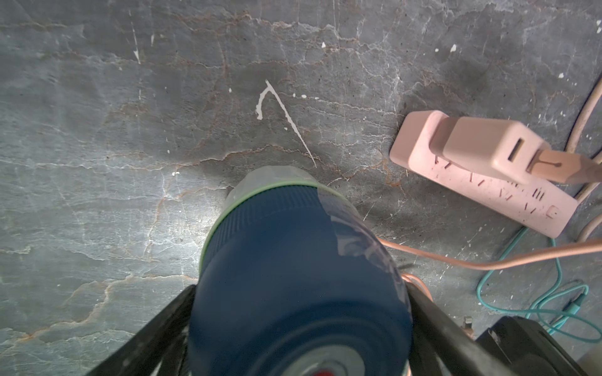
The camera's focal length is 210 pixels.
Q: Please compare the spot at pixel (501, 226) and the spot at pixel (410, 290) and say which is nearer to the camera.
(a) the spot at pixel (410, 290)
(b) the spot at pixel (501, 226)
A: (a) the spot at pixel (410, 290)
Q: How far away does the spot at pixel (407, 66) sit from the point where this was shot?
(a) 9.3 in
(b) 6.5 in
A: (b) 6.5 in
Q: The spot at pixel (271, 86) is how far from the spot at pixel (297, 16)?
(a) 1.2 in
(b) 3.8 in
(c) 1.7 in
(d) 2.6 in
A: (c) 1.7 in
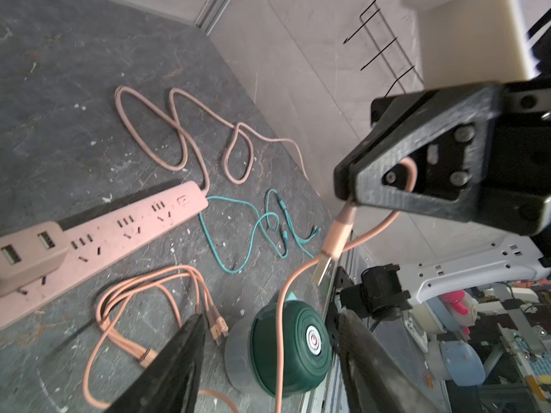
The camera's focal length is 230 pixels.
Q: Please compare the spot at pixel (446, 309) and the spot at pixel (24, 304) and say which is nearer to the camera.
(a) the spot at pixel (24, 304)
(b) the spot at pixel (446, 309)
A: (a) the spot at pixel (24, 304)
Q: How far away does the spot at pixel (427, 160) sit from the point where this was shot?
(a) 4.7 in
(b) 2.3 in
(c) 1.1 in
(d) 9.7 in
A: (a) 4.7 in
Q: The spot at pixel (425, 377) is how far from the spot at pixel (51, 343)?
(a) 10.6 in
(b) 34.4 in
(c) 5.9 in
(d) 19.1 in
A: (b) 34.4 in
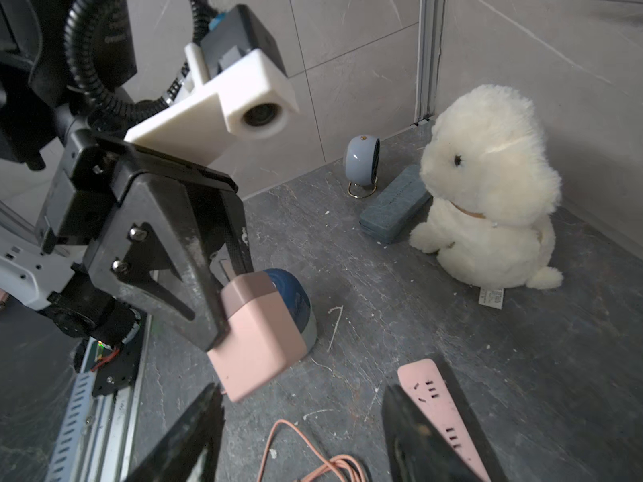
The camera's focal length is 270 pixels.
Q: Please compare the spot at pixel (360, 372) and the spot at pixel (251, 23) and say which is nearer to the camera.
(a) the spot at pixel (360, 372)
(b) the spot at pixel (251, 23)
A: (b) the spot at pixel (251, 23)
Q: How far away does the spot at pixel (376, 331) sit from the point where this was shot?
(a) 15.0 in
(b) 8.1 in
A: (a) 15.0 in
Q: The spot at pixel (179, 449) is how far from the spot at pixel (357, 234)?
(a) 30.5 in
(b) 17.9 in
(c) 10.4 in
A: (b) 17.9 in
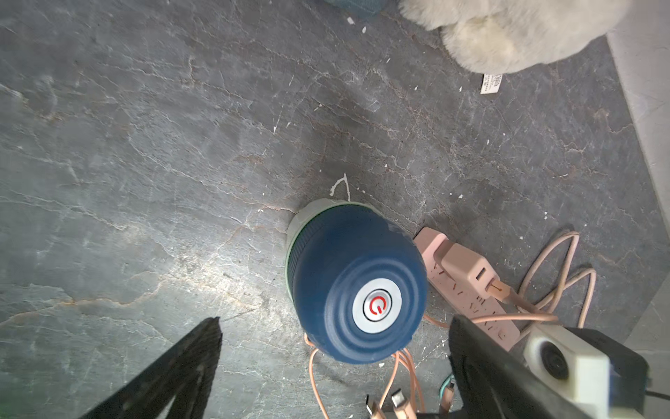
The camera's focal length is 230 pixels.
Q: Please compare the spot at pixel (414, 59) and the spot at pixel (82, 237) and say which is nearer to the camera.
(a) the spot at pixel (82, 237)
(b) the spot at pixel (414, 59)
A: (a) the spot at pixel (82, 237)
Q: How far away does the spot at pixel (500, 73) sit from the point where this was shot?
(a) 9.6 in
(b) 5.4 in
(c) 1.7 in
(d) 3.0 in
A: (a) 9.6 in
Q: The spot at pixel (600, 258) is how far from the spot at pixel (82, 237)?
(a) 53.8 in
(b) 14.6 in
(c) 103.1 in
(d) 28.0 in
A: (d) 28.0 in
